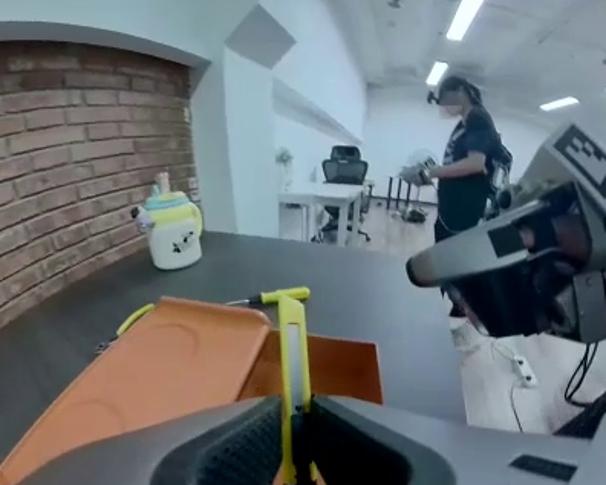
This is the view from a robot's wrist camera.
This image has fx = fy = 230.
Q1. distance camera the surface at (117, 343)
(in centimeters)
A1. 16.8

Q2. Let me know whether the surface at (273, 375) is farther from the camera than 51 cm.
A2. No

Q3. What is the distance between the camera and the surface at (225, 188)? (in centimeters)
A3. 97.4

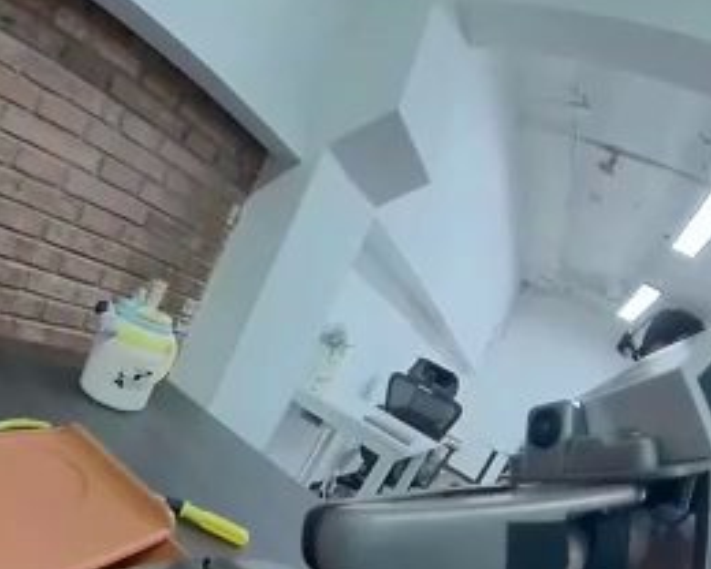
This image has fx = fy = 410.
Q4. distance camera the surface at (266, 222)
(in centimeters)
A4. 115.1

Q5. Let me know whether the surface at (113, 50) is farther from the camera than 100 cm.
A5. No

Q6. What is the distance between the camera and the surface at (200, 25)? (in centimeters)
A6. 76.3

